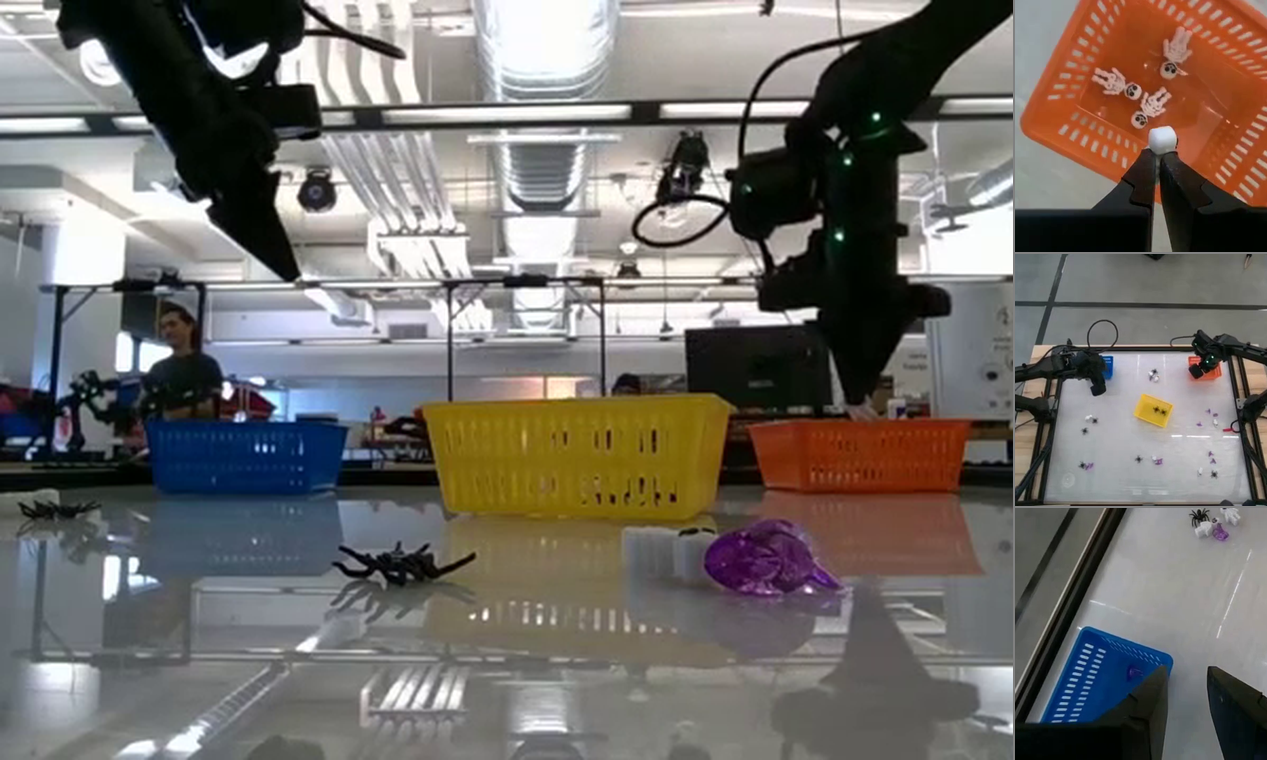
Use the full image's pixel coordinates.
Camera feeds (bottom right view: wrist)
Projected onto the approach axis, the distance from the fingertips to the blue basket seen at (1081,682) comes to 5.4 inches.
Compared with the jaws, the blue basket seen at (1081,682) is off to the left.
